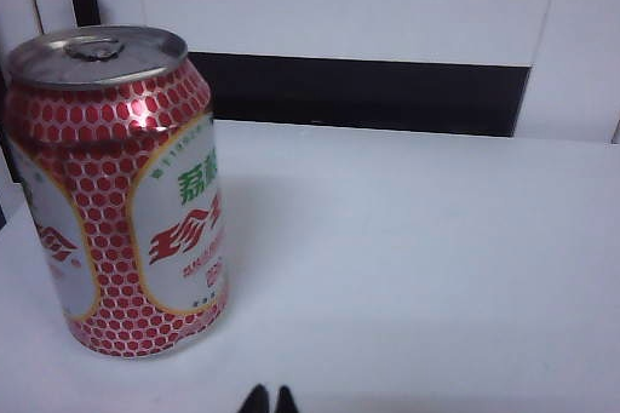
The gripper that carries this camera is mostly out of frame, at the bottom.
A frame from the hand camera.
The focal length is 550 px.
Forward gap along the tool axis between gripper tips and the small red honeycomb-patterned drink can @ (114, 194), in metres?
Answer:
Roughly 0.078 metres ahead of the tips.
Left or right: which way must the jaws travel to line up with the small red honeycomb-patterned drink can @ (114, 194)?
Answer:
For the small red honeycomb-patterned drink can @ (114, 194), it's left.
